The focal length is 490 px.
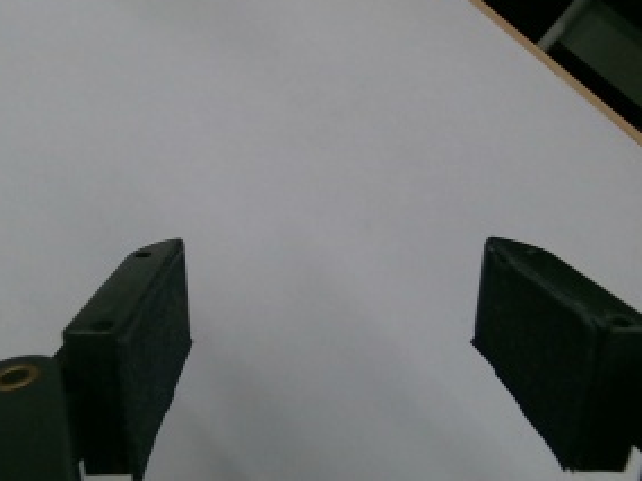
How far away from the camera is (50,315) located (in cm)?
14.9

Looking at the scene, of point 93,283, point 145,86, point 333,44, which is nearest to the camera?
point 93,283

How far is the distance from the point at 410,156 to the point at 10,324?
0.20 metres

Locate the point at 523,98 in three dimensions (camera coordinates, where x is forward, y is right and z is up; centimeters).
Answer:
(34.4, 13.8, 9.8)

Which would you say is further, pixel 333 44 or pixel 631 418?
pixel 333 44

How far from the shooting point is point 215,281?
17.8 cm

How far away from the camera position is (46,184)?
17.1 centimetres

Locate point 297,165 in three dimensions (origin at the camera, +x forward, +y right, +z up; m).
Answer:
(0.225, -0.011, 0.034)

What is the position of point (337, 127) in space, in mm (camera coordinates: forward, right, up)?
(251, 8, 58)

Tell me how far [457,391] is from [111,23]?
225 millimetres

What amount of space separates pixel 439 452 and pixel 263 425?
0.217 feet

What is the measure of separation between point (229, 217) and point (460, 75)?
210mm

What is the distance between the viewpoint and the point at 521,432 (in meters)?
0.20

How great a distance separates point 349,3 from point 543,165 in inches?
6.39

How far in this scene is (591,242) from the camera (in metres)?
0.29

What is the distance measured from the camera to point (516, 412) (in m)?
0.20

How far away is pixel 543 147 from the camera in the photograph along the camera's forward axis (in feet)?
1.05

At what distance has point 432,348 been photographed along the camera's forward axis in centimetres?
20.1

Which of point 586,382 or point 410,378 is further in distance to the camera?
point 410,378

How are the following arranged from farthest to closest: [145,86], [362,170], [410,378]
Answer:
1. [362,170]
2. [145,86]
3. [410,378]

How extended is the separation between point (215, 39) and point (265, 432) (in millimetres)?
194

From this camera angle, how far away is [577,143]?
341 mm

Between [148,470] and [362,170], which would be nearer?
[148,470]
